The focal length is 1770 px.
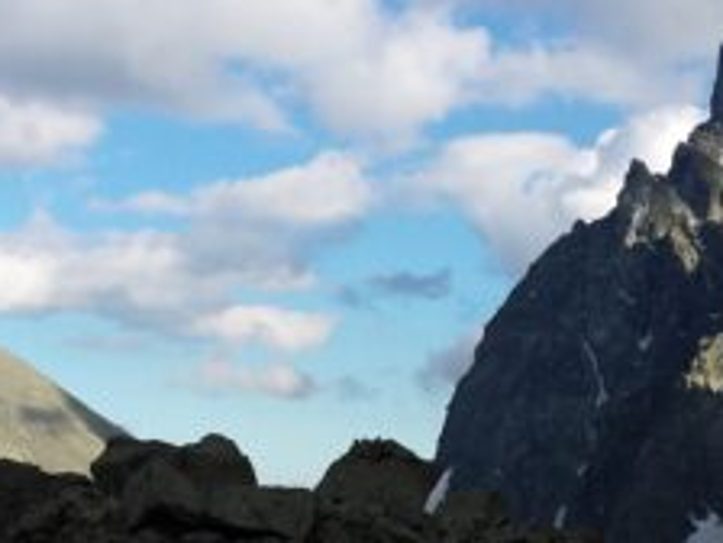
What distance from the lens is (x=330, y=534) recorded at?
208 ft

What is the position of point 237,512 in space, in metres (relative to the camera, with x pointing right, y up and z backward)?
(-4.49, -8.69, -63.42)

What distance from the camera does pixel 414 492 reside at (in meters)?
80.1

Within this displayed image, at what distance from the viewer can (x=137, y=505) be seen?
2508 inches

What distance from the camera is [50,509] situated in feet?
208

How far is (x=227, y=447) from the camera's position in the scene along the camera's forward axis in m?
73.7

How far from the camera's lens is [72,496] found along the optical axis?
2580 inches

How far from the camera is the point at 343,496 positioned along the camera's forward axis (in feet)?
247

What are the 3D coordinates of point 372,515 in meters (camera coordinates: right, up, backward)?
(0.41, -9.24, -66.90)

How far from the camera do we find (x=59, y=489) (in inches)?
2698

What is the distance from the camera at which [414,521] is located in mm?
69946
